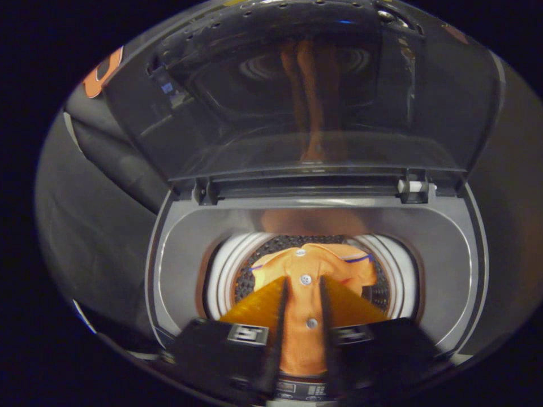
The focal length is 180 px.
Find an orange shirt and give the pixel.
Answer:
[301, 316]

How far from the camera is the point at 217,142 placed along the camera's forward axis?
6.58 inches

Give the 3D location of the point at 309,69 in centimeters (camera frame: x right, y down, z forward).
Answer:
(1.9, -10.8, 9.1)

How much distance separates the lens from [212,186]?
0.18 meters

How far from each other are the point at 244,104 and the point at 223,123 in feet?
0.10

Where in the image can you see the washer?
[188,254]

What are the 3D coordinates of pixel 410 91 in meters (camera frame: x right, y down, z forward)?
(0.099, -0.102, 0.081)

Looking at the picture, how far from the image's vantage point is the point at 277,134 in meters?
0.15

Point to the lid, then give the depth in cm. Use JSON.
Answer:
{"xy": [307, 96], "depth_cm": 11.3}

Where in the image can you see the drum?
[225, 271]

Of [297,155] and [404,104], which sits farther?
[297,155]

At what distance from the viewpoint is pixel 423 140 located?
0.11 m

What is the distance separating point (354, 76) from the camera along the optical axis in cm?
8.7

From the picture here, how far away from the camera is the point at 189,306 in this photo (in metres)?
0.17

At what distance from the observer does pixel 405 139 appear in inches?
4.65

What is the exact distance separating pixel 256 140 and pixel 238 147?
0.85 inches

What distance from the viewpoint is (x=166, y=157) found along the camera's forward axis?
0.19m

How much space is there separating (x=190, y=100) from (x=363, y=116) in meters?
0.15

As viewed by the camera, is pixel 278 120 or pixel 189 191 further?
pixel 189 191

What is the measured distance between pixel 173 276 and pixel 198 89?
0.765 ft

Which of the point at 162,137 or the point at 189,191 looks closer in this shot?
the point at 162,137
